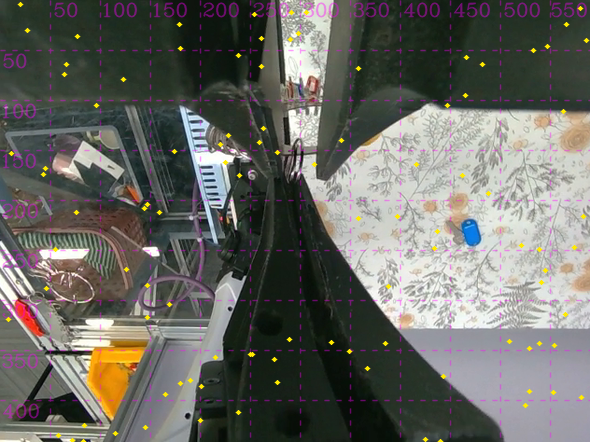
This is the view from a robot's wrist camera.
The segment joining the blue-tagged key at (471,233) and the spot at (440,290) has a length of 0.135 m.
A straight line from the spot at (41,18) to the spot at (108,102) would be 0.008 m long.
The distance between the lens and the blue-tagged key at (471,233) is 0.538 m.
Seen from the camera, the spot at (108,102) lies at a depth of 0.033 m.
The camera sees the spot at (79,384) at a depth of 0.894 m.
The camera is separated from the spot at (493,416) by 0.597 m.
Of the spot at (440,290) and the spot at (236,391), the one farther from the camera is the spot at (440,290).
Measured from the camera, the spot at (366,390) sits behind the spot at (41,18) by 0.050 m.
